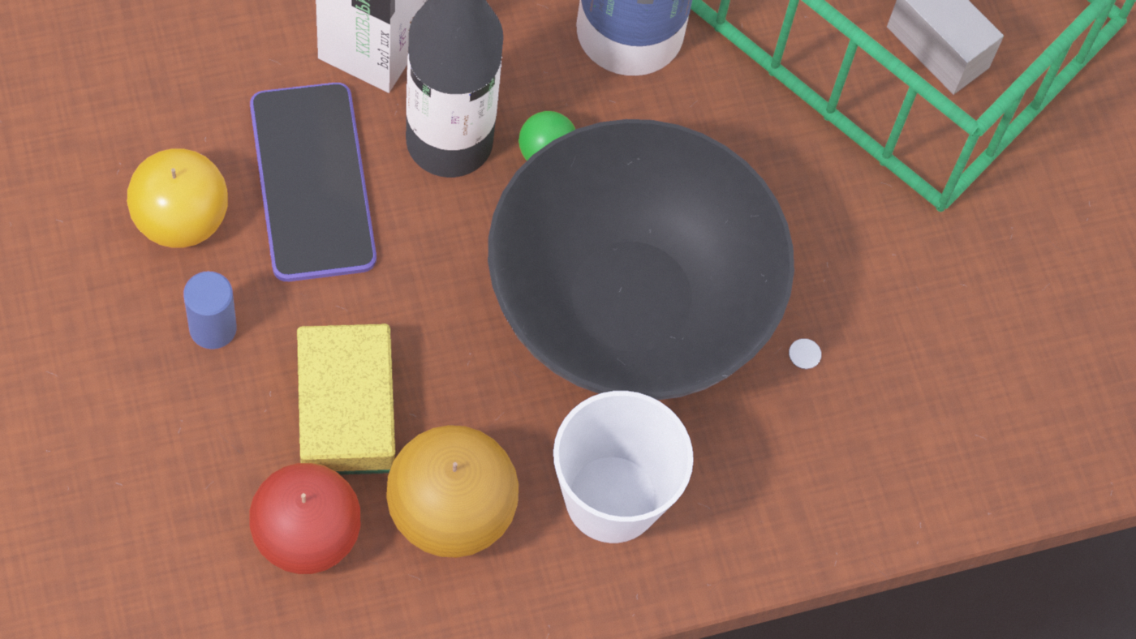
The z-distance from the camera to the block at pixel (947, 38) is 5.6 ft.
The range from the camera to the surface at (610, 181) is 5.4 ft.
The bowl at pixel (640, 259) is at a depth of 5.4 ft.
